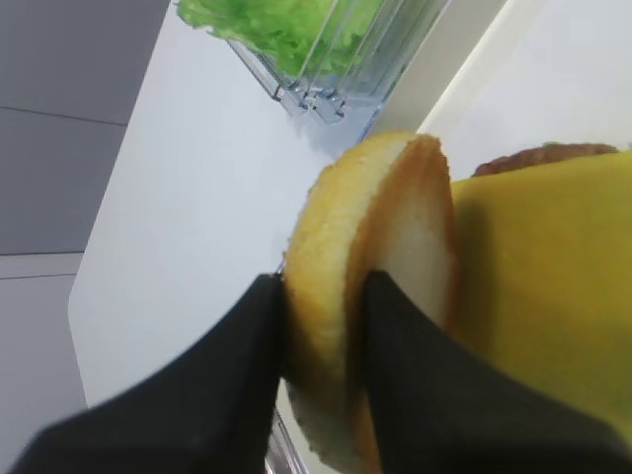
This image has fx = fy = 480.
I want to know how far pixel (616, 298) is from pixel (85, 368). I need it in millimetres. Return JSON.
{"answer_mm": 686}
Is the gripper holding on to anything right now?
It seems to be holding the golden-brown, bun-like piece, which sits right at the blurry dark fingertips.
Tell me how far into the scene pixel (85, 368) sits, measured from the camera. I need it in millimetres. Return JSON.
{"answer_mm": 663}
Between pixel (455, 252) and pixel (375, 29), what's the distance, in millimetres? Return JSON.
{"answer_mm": 113}
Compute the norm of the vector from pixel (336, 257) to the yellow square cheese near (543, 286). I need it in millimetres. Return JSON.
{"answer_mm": 82}
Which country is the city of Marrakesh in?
Marrakesh is in Morocco.
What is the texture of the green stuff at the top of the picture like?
Ruffled and leafy
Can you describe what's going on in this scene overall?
A close-up view looks down at a white surface with what looks like sandwich or burger ingredients on it. A rounded, golden-brown bread-like piece is in the middle, with a flat yellow slice beside it and something frilly and green near the top. Blurry dark shapes fill the bottom edge.
